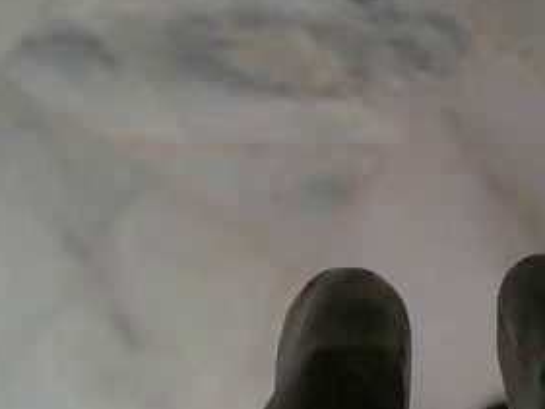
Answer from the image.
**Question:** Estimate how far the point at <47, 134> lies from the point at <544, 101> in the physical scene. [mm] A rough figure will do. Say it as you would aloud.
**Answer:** Four hundred twenty-eight millimetres

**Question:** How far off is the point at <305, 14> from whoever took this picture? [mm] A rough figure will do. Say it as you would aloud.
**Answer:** Six hundred ninety-two millimetres

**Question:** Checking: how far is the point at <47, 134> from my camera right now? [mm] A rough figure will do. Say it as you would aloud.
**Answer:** Seven hundred twenty-seven millimetres

